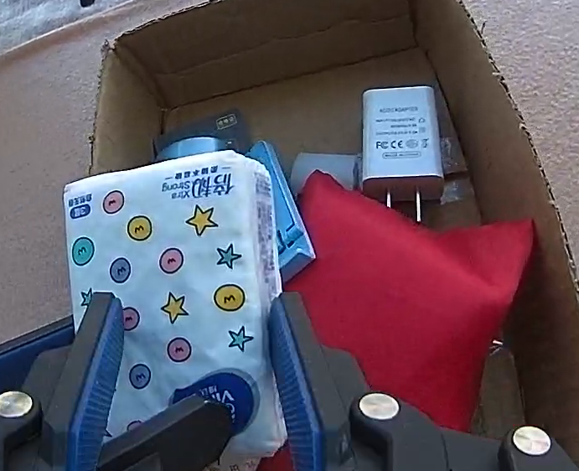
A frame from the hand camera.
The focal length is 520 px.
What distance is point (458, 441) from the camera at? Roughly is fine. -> Point (458, 441) sits about 0.08 metres away.
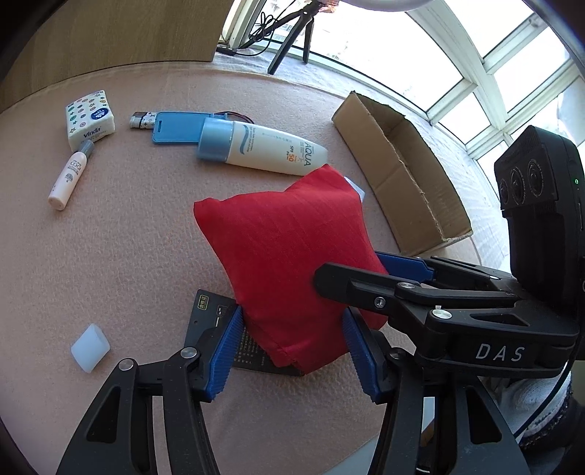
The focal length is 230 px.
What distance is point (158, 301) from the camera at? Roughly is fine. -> Point (158, 301) sits about 0.13 metres away.
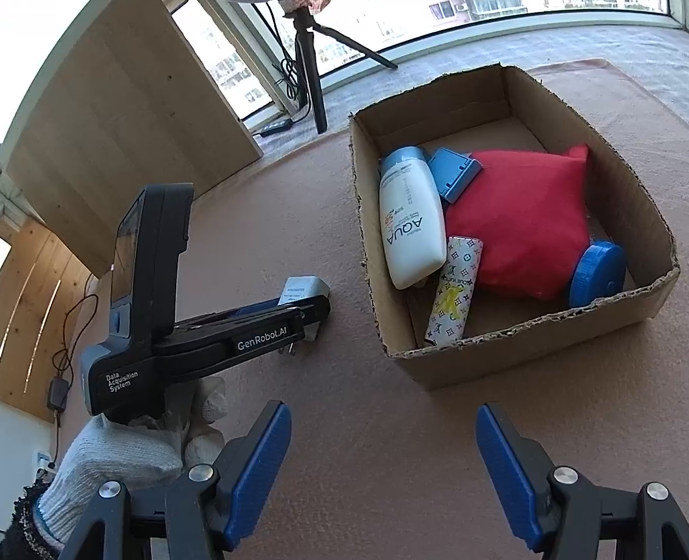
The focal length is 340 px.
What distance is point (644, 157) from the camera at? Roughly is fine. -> Point (644, 157) sits about 0.20 metres away.
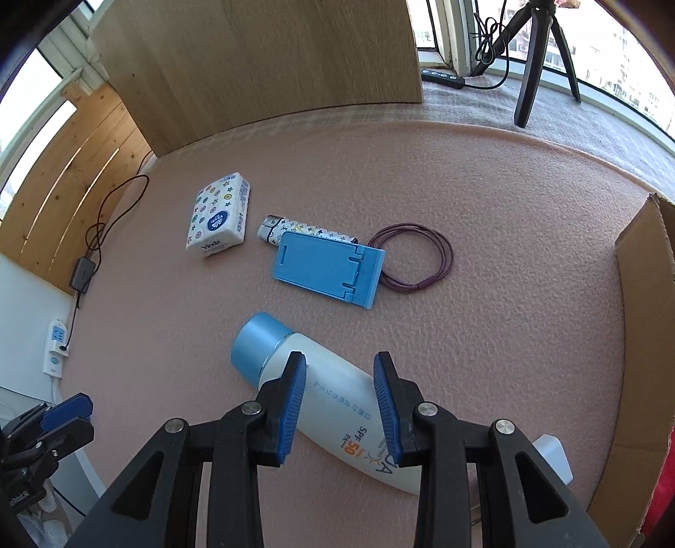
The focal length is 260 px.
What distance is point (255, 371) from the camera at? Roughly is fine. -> Point (255, 371) sits about 0.14 metres away.
